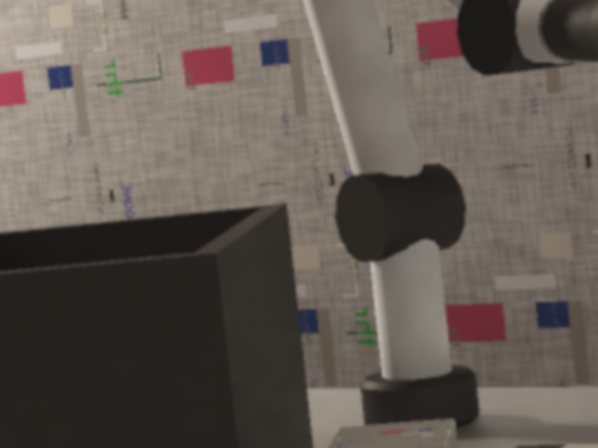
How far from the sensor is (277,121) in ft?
6.32

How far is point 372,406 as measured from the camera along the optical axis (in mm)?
1470

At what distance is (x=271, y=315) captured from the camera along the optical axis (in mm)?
1237

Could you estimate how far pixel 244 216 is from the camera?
134.9 centimetres

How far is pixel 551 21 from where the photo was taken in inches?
53.87

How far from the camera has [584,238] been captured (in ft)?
5.86

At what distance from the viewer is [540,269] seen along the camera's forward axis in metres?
1.81
